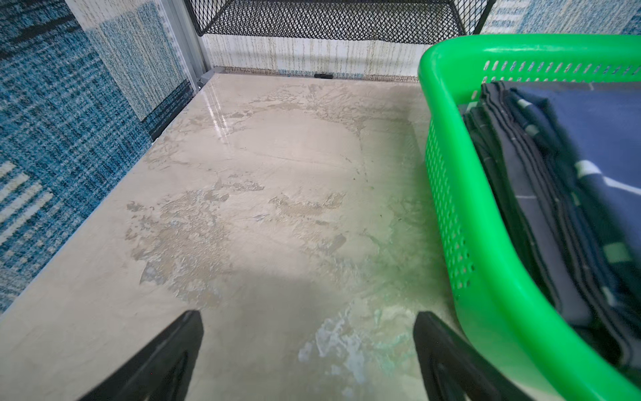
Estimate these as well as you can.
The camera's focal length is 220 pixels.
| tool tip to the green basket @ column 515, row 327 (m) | 0.071 |
